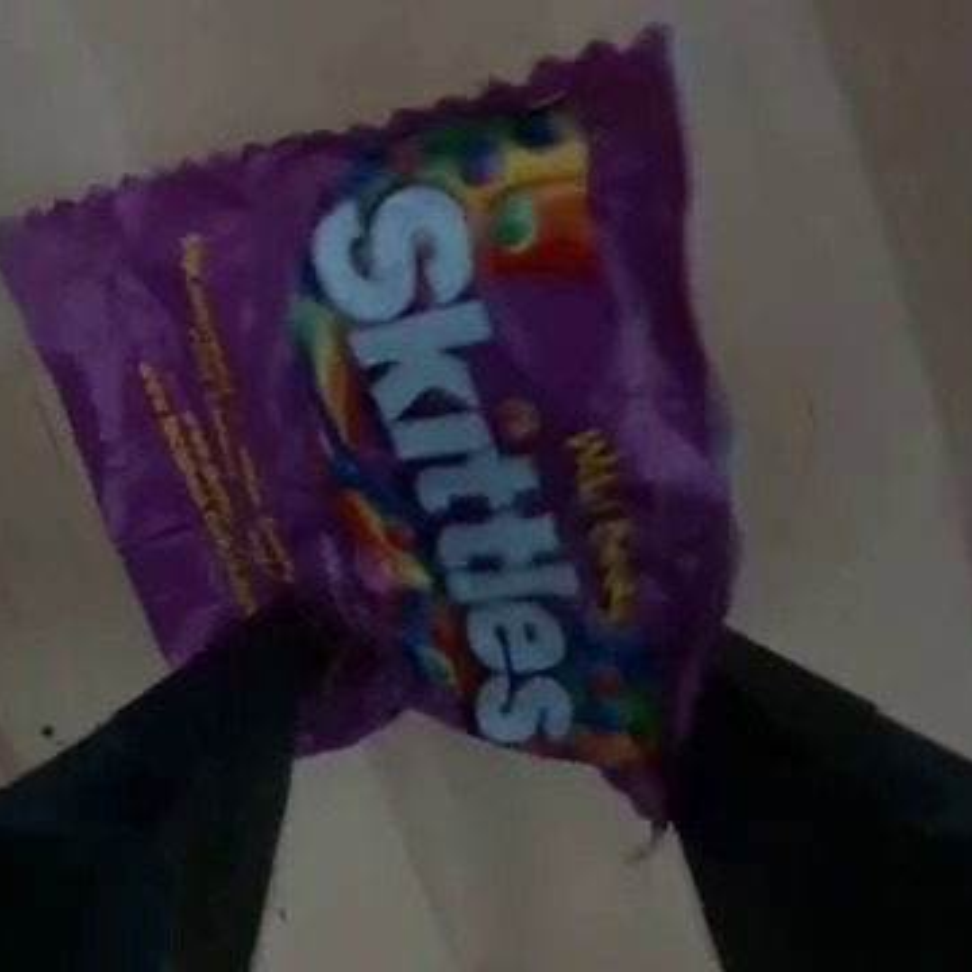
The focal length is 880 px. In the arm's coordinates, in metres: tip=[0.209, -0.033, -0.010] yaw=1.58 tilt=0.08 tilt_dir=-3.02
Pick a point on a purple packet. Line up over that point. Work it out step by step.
Purple packet: pixel (363, 319)
Spot straight below the gripper: (451, 637)
Offset right in the image: about -0.011 m
Offset up in the image: about 0.042 m
Image right, in the arm's axes = (cos(yaw), sin(yaw)) = (cos(1.58), sin(1.58)) = (-0.009, 1.000)
Image up, in the arm's axes = (-sin(yaw), cos(yaw)) = (-1.000, -0.009)
Move = offset right * image right + offset up * image up = -0.011 * (-0.009, 1.000) + 0.042 * (-1.000, -0.009) = (-0.042, -0.011) m
Goal = tip + move = (0.209, -0.033) + (-0.042, -0.011) = (0.167, -0.044) m
Distance to move = sqrt((-0.042)^2 + (-0.011)^2) = 0.043 m
Lined up to begin with (within 0.02 m)? 0.043 >= 0.02, so no
